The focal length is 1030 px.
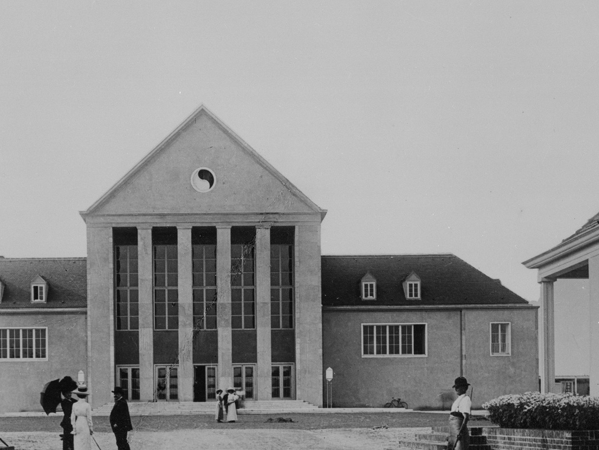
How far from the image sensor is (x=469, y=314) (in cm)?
4971

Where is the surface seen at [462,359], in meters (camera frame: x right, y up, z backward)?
(7.66, -6.33, -49.27)

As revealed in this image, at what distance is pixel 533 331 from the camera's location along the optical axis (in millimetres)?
50064

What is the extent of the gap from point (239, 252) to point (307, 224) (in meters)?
3.37

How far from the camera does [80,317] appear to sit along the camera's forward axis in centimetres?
4808

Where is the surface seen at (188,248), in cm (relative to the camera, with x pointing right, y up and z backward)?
(-496, -108, -4599)

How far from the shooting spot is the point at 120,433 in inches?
809

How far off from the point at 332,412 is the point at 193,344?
24.1 ft

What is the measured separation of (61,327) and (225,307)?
808 centimetres

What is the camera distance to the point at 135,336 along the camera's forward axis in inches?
1828

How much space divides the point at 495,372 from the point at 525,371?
1416 mm

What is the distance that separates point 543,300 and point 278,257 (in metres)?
24.5

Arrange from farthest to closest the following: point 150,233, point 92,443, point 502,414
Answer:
point 150,233 → point 92,443 → point 502,414

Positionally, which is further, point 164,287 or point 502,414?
point 164,287

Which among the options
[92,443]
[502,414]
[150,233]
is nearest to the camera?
[502,414]

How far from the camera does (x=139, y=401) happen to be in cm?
4564

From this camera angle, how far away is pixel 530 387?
160 feet

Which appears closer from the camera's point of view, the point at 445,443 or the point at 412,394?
the point at 445,443

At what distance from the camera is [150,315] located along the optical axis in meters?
45.9

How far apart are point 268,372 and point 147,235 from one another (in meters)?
8.29

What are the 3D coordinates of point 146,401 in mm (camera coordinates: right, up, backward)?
(-6783, -7828, -45315)

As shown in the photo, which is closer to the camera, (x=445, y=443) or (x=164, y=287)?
(x=445, y=443)

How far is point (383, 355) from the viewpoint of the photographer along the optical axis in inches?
1945
